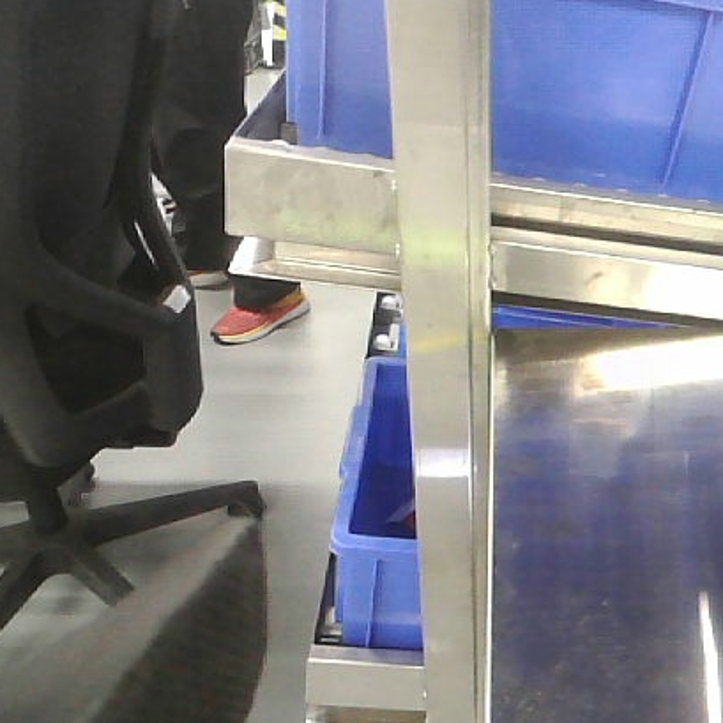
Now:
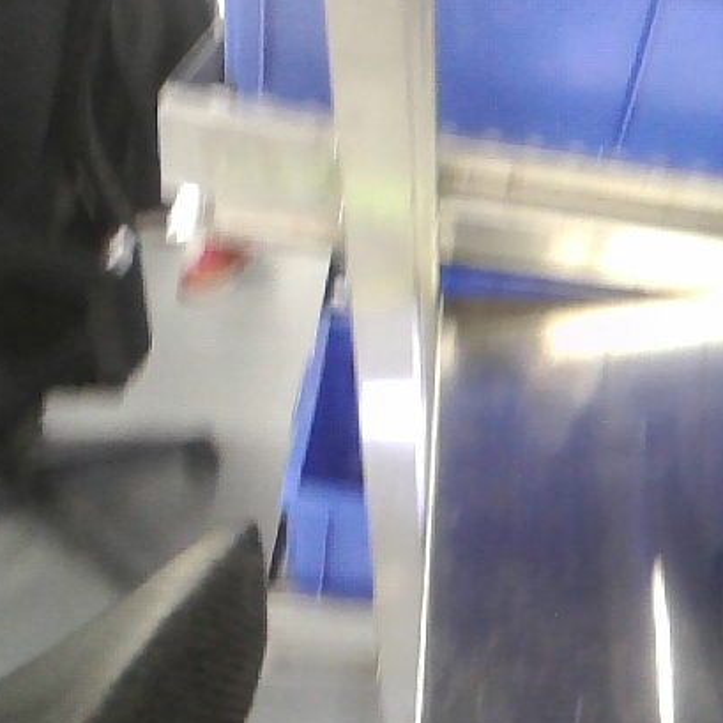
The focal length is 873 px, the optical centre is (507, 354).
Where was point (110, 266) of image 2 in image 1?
[166, 315]
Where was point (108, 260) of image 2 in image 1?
[164, 310]
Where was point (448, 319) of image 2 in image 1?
[497, 353]
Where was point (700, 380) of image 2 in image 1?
out of view
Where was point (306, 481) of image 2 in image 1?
[355, 527]
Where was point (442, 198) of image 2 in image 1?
[494, 238]
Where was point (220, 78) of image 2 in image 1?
[276, 128]
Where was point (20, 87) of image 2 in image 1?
[85, 144]
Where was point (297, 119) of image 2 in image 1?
[356, 161]
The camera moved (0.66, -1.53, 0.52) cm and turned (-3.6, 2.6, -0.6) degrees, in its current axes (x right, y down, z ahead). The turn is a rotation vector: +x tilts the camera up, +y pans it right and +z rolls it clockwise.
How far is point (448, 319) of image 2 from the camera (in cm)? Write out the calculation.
Same point in image 1: (497, 353)
Lens distortion: small
Corrected for the turn = (497, 353) rotated by (3.6, -2.6, 0.6) degrees = (458, 298)
Disparity in y = 298 - 319 = -21 px
Pixels from centre = 298 - 354 = -56 px
Depth = (focal length * move down - pixels from centre * move ahead) / disparity = (873 * (-1.53) - (-56) * 0.52) / (-21) = (-1335.69 - (-29.12)) / (-21) = -1306.57 / (-21) = 62.2 cm
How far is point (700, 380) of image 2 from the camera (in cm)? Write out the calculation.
Same point in image 1: out of view, so can't triangulate
Depth by eye: about 57.6 cm
